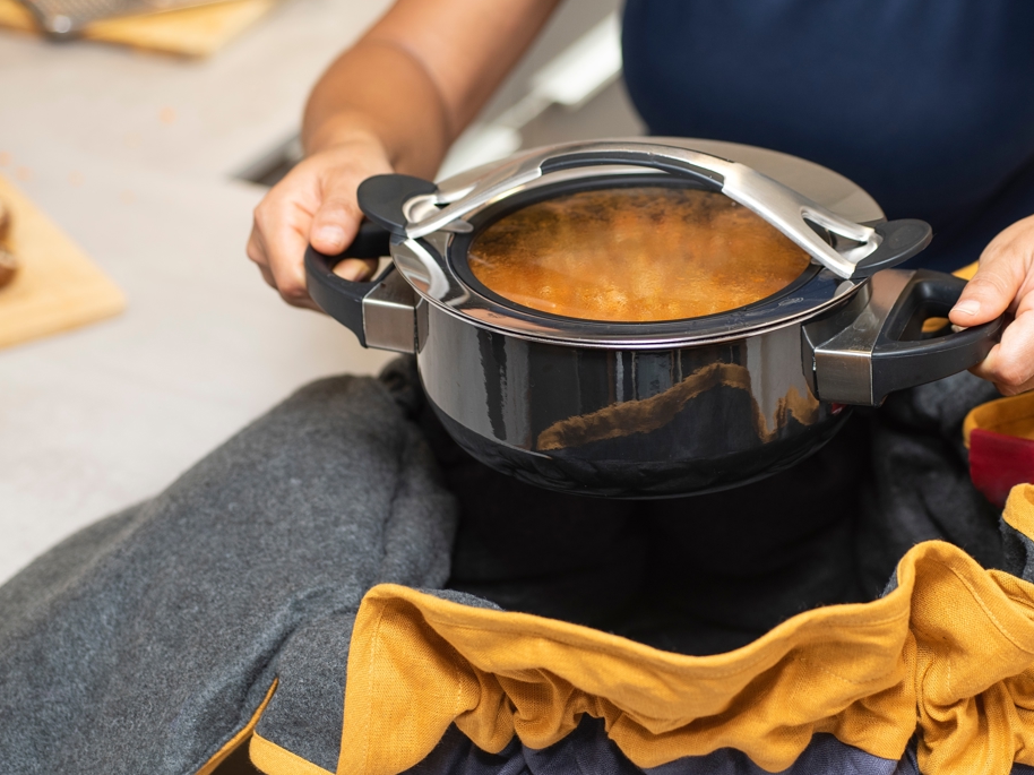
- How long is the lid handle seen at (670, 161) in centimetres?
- Around 28.2 centimetres long.
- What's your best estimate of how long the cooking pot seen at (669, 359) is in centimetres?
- 34.4 centimetres or so.
